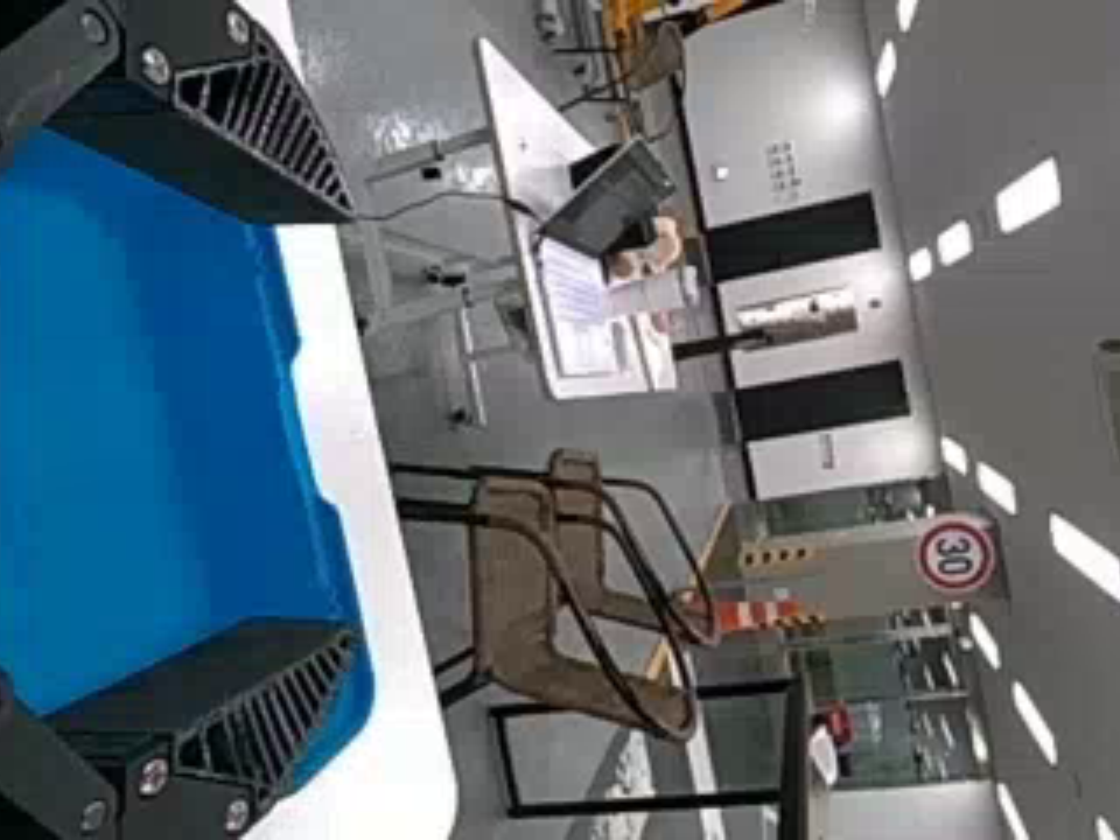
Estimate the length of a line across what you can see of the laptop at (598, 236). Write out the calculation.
Actual span ≈ 36.6 cm
Opposite edges: (559, 361), (627, 144)
Span in pixels = sqrt((627 - 559)^2 + (361 - 144)^2) = 227 px
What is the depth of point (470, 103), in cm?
306.7
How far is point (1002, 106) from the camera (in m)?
5.25
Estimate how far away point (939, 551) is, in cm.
474.9
